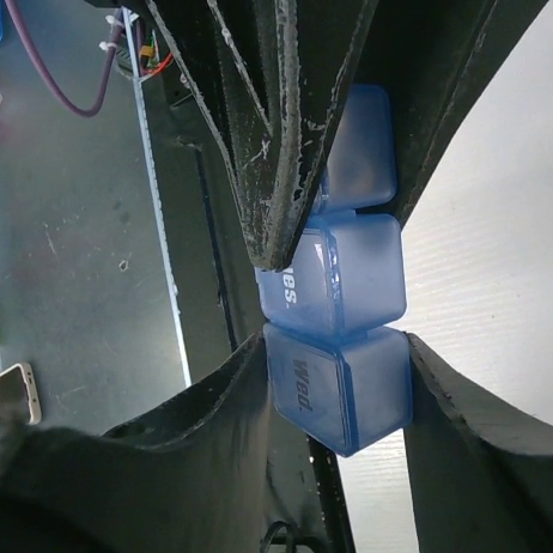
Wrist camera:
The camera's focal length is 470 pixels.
I'd like the distance from the camera to the blue pill box at (342, 389).
4.1in.
Could you tell me the width of the blue pill box at (342, 389)?
1.1in.
